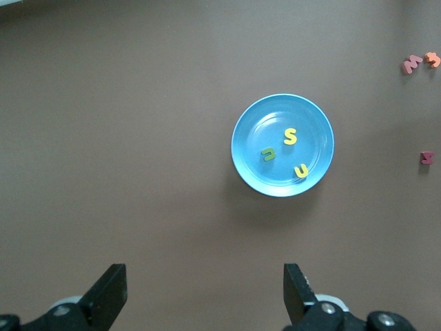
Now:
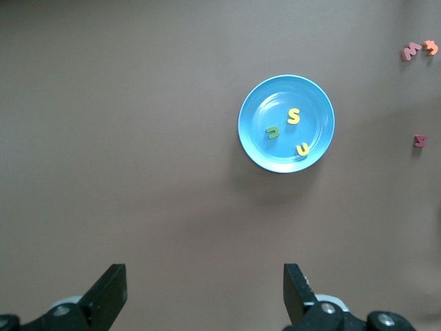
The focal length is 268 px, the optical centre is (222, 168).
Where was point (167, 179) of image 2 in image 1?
[159, 206]
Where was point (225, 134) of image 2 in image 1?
[219, 157]
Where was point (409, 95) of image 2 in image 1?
[413, 110]
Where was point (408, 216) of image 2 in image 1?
[419, 237]
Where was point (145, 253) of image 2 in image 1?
[138, 284]
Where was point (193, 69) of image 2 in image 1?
[182, 91]
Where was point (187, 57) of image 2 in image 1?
[175, 79]
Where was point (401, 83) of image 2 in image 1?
[403, 97]
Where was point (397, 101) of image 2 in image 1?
[400, 116]
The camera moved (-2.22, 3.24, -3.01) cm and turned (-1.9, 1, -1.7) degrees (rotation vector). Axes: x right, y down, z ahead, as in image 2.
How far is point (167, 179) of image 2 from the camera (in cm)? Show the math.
Match in image 1: (159, 206)
Lens distortion: small
With the camera's turn undone = (159, 206) rotated by (1.9, -1, 1.7) degrees = (153, 195)
Parallax in y = 195 - 179 = 16 px
Pixels from centre = 195 - 168 = 27 px
Depth = (focal length * move down - pixels from centre * move ahead) / parallax = (268 * 3.24 - 27 * (-3.01)) / 16 = (868.32 - (-81.27)) / 16 = 949.59 / 16 = 59.3 cm
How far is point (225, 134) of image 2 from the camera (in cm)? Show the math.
Match in image 1: (219, 157)
Lens distortion: small
With the camera's turn undone = (219, 157) rotated by (1.9, -1, 1.7) degrees = (215, 148)
Parallax in y = 148 - 134 = 14 px
Pixels from centre = 148 - 168 = -20 px
Depth = (focal length * move down - pixels from centre * move ahead) / parallax = (268 * 3.24 - (-20) * (-3.01)) / 14 = (868.32 - 60.2) / 14 = 808.12 / 14 = 57.7 cm
